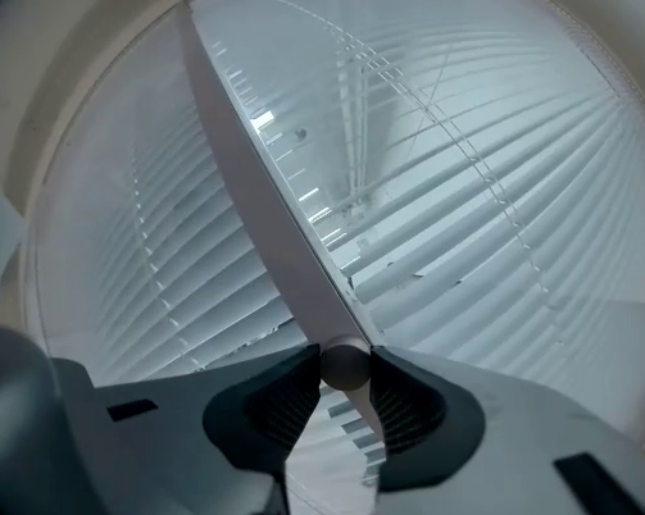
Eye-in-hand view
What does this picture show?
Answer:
A gripper's two dark-tipped fingers are closed around a rounded grey piece in front of a window with slatted blinds.
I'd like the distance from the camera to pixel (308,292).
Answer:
Approx. 111 millimeters.
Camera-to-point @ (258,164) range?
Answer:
Approx. 121 millimeters.
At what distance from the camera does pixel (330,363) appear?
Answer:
Approx. 101 millimeters.
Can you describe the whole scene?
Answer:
The view looks toward a window with pale horizontal blinds, split by a slanting grey bar, and the wide lens makes the slats look curved. At the bottom, two grey gripper fingers with black tips meet on a rounded grey piece at the lower part of the bar. The light is dim and bluish, with a few bright spots showing between the slats.
